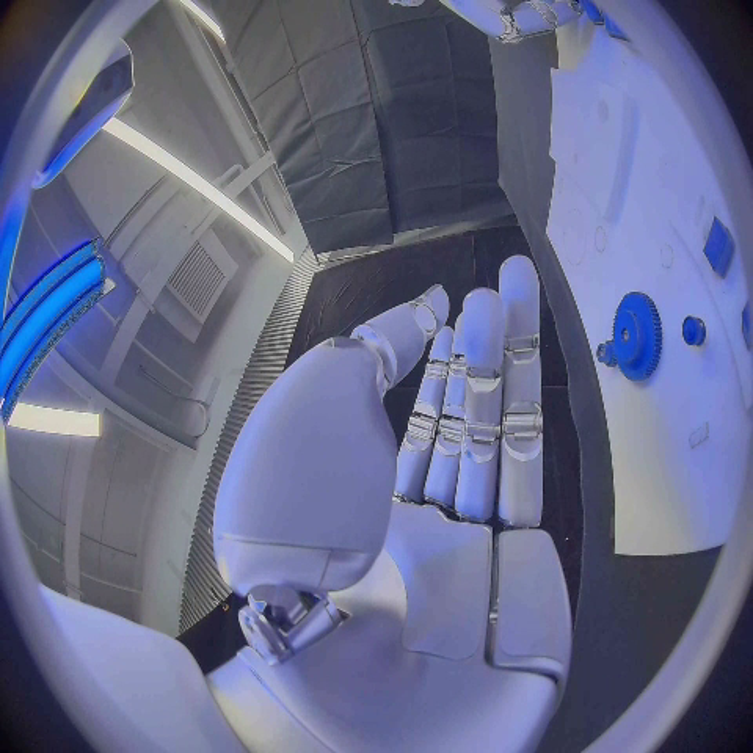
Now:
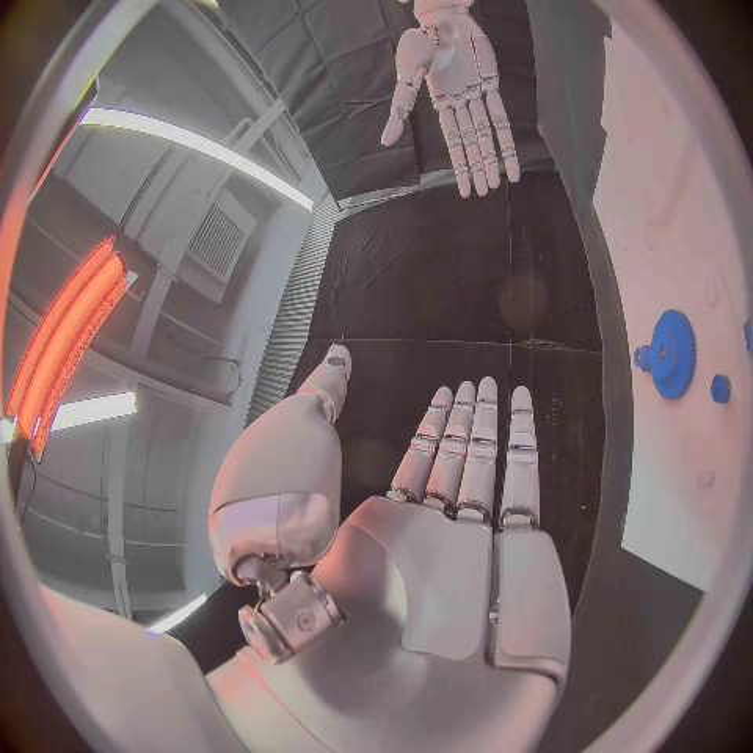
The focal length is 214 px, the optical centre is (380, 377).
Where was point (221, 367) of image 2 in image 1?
[190, 409]
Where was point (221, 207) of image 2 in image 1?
[205, 247]
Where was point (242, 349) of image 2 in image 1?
[212, 392]
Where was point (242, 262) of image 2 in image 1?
[220, 305]
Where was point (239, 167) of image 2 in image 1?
[226, 209]
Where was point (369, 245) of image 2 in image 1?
[343, 298]
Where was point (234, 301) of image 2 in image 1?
[209, 344]
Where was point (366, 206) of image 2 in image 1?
[343, 260]
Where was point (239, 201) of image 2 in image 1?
[222, 244]
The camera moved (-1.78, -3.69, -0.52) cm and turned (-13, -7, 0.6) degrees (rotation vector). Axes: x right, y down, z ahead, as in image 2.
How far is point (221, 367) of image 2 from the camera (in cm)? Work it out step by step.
In image 1: (190, 409)
Lens distortion: too large to triangulate
Estimated depth ~ 158.4 cm
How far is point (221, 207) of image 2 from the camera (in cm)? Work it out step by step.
In image 1: (205, 247)
Lens distortion: too large to triangulate
Estimated depth ~ 137.4 cm
